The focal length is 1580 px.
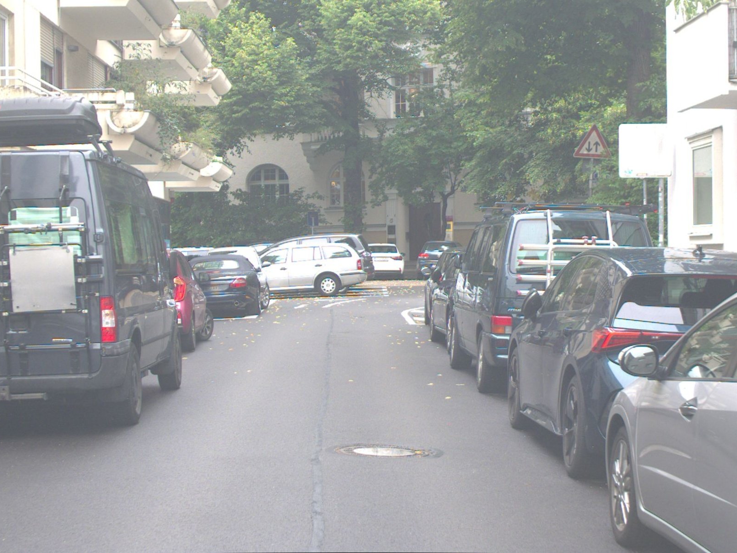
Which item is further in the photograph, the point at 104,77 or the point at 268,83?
the point at 268,83

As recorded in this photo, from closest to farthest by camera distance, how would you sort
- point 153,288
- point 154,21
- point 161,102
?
point 153,288
point 161,102
point 154,21

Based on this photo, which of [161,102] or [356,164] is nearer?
[161,102]

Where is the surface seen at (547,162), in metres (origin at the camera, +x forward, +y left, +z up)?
(54.51, -6.18, 3.90)

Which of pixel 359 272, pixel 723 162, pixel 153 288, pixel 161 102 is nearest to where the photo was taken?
pixel 153 288

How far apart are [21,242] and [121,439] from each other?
5.86 ft

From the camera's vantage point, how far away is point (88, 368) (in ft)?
41.9

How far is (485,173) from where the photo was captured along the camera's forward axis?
5741 centimetres

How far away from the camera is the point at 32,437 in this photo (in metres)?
12.8

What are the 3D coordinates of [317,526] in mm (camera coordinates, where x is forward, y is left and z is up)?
(8656, 283, -1364)

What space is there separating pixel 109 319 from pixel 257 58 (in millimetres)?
44415

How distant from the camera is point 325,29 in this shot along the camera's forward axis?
192 ft

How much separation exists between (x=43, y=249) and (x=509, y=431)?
4092 millimetres

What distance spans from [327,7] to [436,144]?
641 cm

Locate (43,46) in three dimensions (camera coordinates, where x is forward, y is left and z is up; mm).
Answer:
(27668, 5707, 4021)

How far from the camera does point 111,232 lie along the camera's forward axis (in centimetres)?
1274

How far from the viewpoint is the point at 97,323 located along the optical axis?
12.7 meters

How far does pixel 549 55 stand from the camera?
33892 millimetres

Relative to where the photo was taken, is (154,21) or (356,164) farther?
(356,164)

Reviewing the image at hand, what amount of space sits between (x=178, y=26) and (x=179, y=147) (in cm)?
503

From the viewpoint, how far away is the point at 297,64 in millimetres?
57118

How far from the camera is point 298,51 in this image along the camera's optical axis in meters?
57.1

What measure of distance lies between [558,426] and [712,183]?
497 inches
